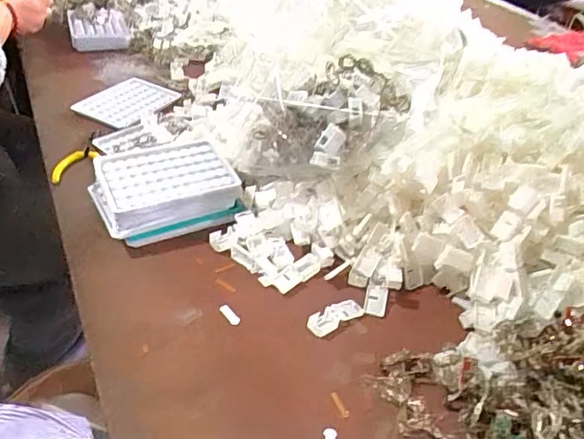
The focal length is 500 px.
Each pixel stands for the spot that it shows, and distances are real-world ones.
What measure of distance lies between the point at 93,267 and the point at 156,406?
0.171 m

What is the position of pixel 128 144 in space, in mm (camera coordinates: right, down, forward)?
(-213, -98, 652)

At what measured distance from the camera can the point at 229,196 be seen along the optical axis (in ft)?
1.726

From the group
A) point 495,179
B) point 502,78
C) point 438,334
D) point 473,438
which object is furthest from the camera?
point 502,78

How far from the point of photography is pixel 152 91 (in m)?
0.775

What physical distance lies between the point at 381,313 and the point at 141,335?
0.218 metres

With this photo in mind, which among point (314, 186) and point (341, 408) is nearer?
point (341, 408)

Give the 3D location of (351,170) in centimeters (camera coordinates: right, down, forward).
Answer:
(6.3, -5.2, 52.6)

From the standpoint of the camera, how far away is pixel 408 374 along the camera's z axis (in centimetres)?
41.1

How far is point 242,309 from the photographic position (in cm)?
46.1

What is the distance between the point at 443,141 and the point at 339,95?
12.0cm

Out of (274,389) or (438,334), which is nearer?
(274,389)

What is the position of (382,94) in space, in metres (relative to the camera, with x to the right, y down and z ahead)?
(0.103, -0.142, 0.568)

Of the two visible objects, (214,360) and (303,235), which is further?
(303,235)

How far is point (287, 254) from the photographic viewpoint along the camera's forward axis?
51.3 cm

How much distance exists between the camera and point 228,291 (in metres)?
0.472

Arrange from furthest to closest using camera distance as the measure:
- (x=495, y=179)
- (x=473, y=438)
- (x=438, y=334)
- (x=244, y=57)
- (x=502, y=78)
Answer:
1. (x=244, y=57)
2. (x=502, y=78)
3. (x=495, y=179)
4. (x=438, y=334)
5. (x=473, y=438)

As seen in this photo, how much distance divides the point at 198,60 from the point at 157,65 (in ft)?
0.245

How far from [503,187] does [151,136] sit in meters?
0.441

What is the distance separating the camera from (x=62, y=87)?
764 millimetres

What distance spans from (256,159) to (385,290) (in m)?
0.209

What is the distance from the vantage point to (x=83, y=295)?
17.77 inches

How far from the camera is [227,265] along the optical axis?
499mm
